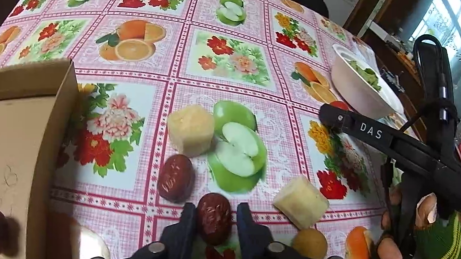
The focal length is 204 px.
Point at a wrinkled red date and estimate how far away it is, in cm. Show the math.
Position in the image: (213, 221)
Opposite edges: (214, 192), (214, 246)
Size in the image = 246 - 192 = 54 px
Real size: about 3.2 cm
Distance = focal length * real size / size in the image = 204 * 3.2 / 54 = 12.1 cm
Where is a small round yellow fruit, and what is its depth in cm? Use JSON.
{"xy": [309, 243], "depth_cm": 11.6}
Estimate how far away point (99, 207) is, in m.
0.112
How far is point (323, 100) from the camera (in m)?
0.231
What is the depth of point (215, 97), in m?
0.182
